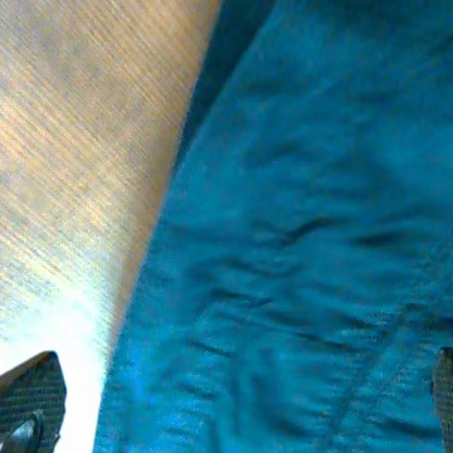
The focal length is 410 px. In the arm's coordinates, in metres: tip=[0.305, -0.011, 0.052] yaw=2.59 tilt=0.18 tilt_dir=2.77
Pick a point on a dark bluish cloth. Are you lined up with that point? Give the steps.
Dark bluish cloth: pixel (408, 213)
Going straight down, the gripper lands at: (219, 244)
Gap right in the picture ≈ 0.077 m
Gap up in the picture ≈ 0.007 m
Picture right, in the arm's axes = (cos(yaw), sin(yaw)) = (cos(2.59), sin(2.59)) = (-0.852, 0.524)
Picture up, in the arm's axes = (-sin(yaw), cos(yaw)) = (-0.524, -0.852)
Move = gap right * picture right + gap up * picture up = 0.077 * (-0.852, 0.524) + 0.007 * (-0.524, -0.852) = (-0.069, 0.034) m
Target = tip + move = (0.305, -0.011) + (-0.069, 0.034) = (0.236, 0.023) m
Length of the move = sqrt((-0.069)^2 + 0.034^2) = 0.077 m
Lined up (within 0.02 m)? 0.077 >= 0.02, so no
